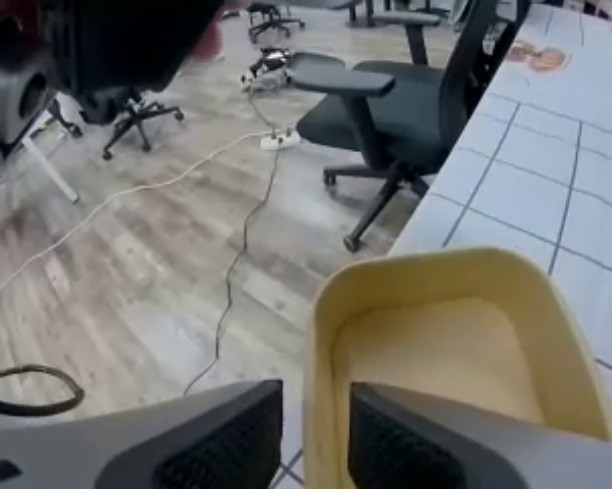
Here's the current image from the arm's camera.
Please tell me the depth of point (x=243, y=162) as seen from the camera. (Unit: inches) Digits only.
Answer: 64.9
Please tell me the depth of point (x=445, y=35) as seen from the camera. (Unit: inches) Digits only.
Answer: 91.1
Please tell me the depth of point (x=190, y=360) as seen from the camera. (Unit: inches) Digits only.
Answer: 40.3
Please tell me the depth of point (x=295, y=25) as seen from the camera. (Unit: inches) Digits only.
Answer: 130.3
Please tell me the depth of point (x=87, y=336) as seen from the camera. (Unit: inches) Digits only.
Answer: 46.1
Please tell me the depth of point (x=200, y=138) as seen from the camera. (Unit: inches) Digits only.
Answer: 76.4
